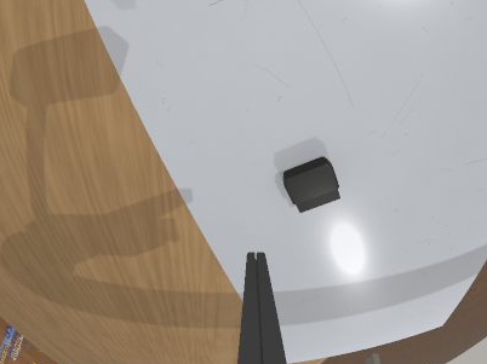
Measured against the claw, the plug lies right.
